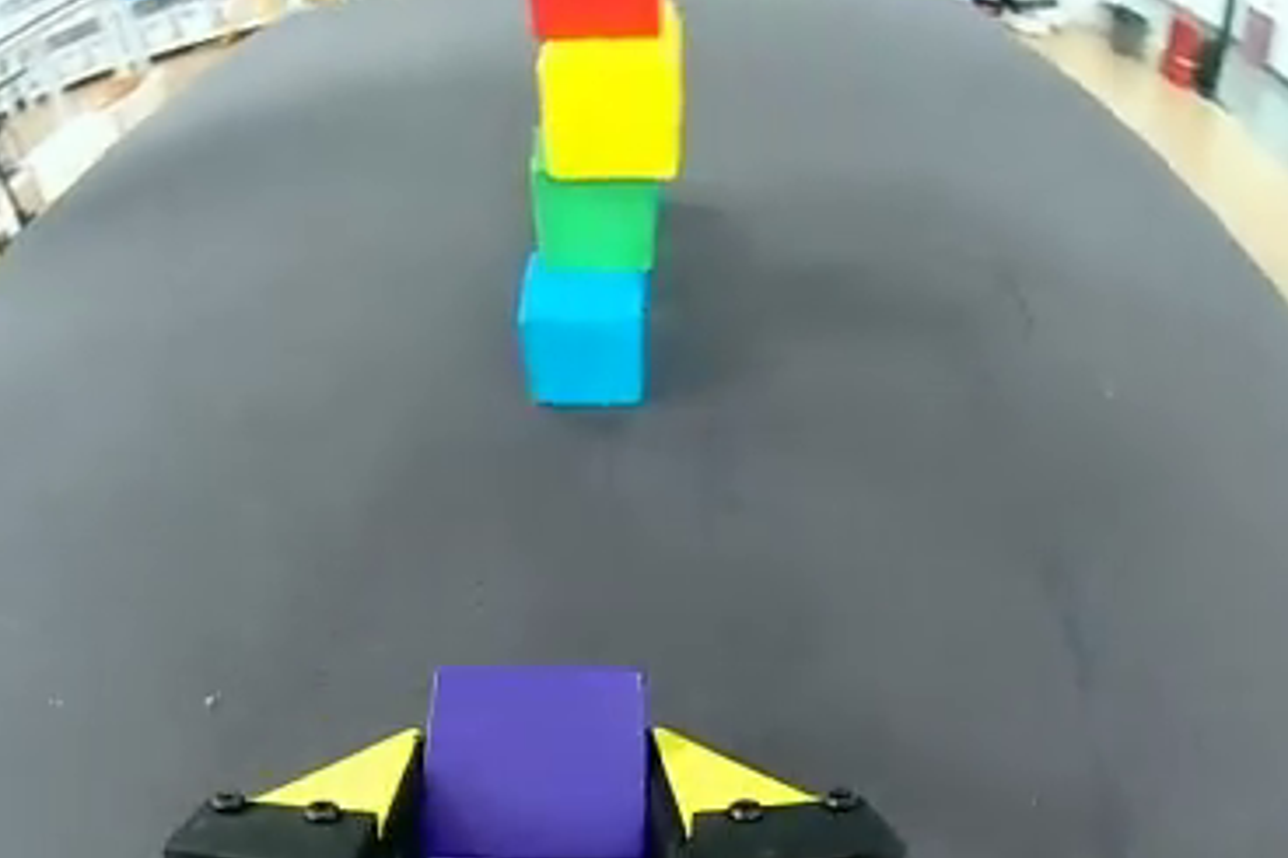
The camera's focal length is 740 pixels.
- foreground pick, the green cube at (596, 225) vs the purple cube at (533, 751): purple cube
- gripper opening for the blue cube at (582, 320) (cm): 3.2
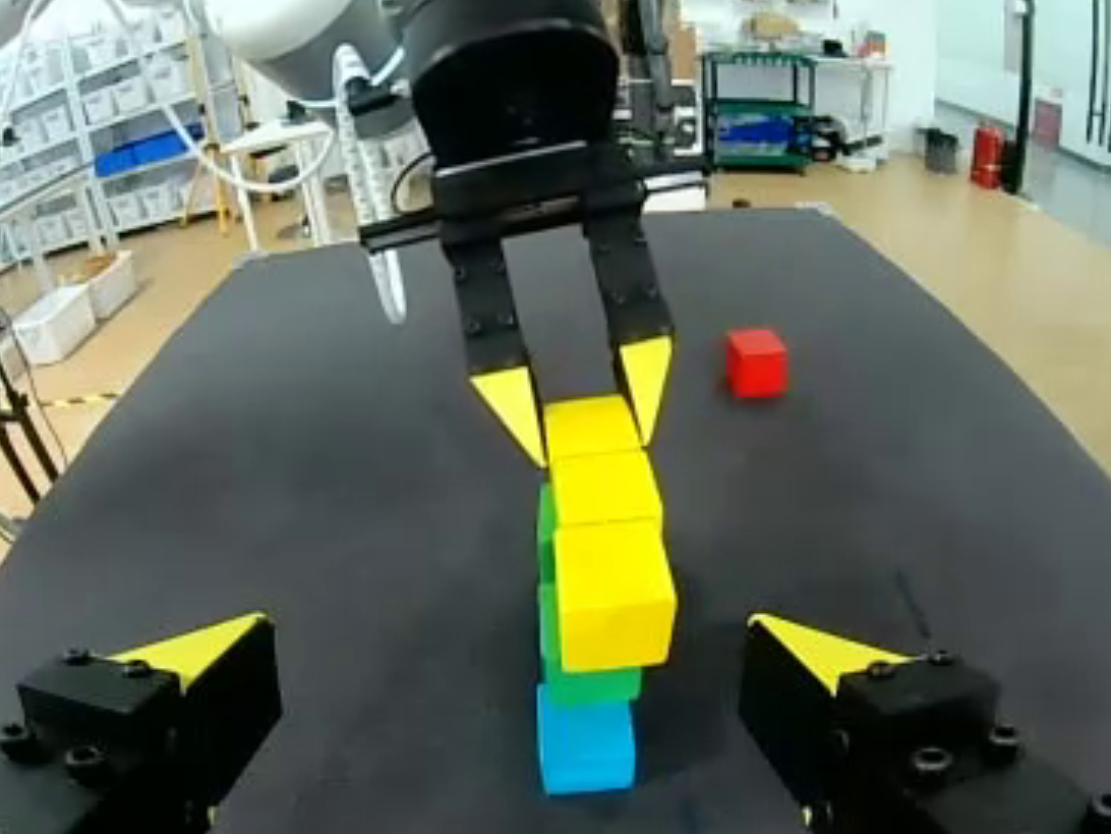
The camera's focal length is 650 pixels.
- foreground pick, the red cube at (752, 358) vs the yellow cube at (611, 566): yellow cube
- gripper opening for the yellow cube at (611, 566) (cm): 2.9
